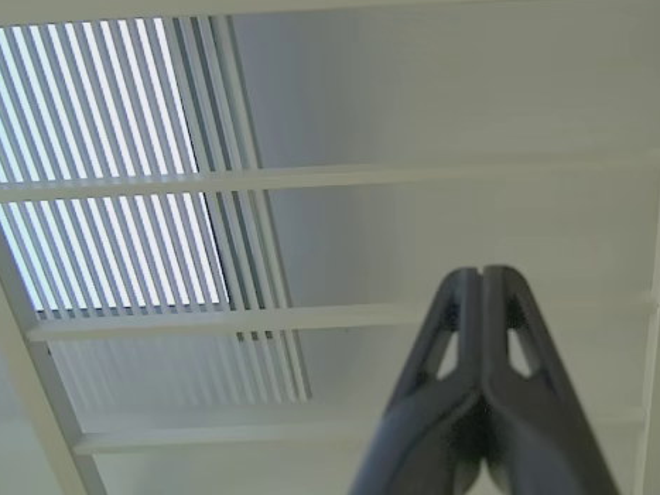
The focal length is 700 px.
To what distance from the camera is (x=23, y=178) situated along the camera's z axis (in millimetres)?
1029

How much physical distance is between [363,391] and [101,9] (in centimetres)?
68.7

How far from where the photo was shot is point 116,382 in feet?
3.830

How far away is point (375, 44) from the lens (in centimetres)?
92.7

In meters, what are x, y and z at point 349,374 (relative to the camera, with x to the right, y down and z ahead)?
(0.034, 0.203, 1.119)

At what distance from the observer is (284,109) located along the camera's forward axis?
99.0 cm

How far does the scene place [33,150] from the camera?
3.300 feet

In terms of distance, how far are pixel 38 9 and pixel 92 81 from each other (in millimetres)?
240

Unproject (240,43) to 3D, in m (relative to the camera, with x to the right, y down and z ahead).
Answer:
(-0.115, -0.272, 0.949)

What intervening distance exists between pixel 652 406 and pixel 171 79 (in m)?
0.786

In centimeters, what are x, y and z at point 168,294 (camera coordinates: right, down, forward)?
(-23.9, 7.3, 111.6)

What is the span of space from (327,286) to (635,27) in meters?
0.591

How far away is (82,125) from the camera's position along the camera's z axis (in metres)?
0.976

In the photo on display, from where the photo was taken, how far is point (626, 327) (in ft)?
2.998

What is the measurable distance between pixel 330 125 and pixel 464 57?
21.3 centimetres

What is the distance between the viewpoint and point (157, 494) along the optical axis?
1157 mm

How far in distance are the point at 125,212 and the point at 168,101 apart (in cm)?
19.3

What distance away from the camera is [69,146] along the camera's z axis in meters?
0.995
